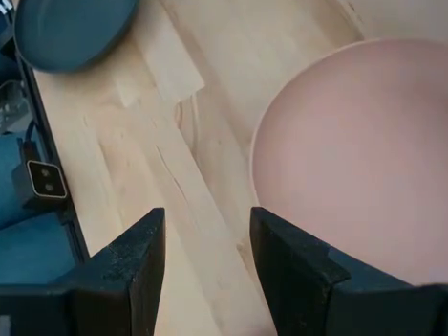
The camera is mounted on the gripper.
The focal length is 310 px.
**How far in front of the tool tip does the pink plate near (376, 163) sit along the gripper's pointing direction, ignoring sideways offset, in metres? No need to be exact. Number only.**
0.13

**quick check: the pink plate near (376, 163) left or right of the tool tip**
right

